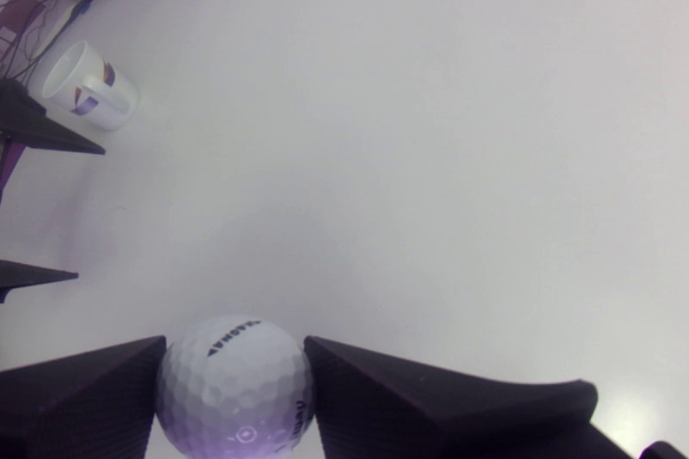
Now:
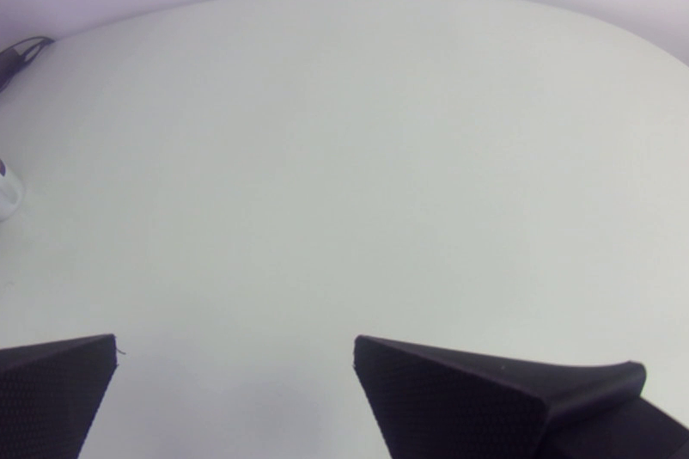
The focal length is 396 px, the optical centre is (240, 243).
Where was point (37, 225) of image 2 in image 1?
[154, 140]
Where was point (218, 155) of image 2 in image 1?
[387, 78]
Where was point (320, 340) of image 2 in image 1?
[499, 347]
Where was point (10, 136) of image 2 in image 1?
[116, 37]
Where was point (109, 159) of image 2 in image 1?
[243, 67]
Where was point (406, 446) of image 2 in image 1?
on the gripper
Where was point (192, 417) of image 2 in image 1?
hidden
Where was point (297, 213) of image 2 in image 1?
[489, 175]
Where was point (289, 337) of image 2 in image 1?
[467, 336]
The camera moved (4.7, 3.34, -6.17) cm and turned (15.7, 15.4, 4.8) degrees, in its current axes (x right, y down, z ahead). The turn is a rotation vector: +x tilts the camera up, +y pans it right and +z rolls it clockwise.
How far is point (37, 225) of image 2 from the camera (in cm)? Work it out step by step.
Same point in image 1: (154, 140)
Lens distortion: too large to triangulate
Estimated depth ≈ 43.7 cm
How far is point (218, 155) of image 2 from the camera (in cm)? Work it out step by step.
Same point in image 1: (387, 78)
Lens distortion: too large to triangulate
Estimated depth ≈ 37.3 cm
